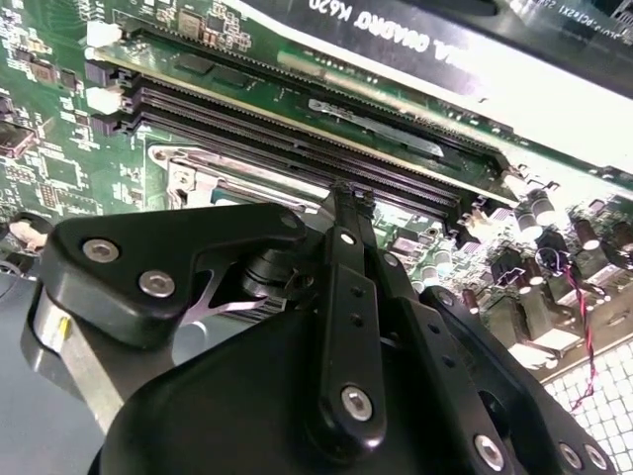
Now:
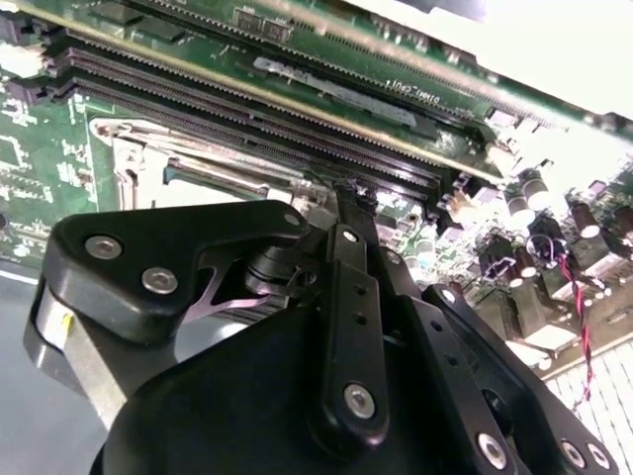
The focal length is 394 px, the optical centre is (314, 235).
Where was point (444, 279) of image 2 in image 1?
[459, 286]
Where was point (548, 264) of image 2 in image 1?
[554, 273]
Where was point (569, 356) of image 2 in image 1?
[573, 356]
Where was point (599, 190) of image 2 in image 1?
[599, 208]
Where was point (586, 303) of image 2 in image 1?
[588, 308]
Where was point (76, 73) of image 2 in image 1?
[144, 108]
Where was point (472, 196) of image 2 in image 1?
[488, 215]
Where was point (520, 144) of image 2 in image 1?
[530, 169]
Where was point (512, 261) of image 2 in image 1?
[522, 271]
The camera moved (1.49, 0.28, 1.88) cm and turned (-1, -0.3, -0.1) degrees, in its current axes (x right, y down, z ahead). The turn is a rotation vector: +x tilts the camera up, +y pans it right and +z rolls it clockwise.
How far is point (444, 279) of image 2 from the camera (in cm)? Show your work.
Same point in image 1: (459, 286)
Lens distortion: small
Without the rotation = (459, 286) rotated by (1, 0.3, 0.1) degrees = (461, 279)
Parallax in x = 461 − 444 = 17 px
Pixels from centre = 461 − 314 = 147 px
Depth = (focal length × move right − pixels from centre × move ahead) / parallax = (394 × 1.49 − 147 × 1.88) / 17 = (587.06 − 276.36) / 17 = 310.7 / 17 = 18.3 cm
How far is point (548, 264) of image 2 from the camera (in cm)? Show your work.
Same point in image 1: (554, 273)
Lens distortion: small
Without the rotation = (554, 273) rotated by (1, 0.3, 0.1) degrees = (556, 267)
Parallax in x = 556 − 548 = 8 px, too small to triangulate
Depth ≈ 14.7 cm
